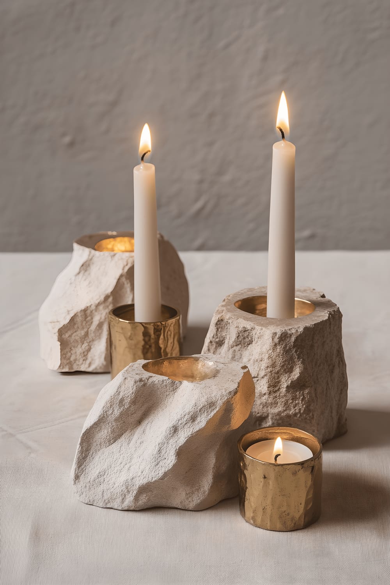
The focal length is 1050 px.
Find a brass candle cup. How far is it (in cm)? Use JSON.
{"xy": [280, 484], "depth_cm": 64.8}
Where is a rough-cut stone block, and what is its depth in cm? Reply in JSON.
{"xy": [166, 436], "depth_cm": 66.5}
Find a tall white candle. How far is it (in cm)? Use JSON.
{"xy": [282, 223], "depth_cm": 76.7}
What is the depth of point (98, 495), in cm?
68.0
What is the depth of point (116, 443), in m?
0.686
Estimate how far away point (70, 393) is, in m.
0.859
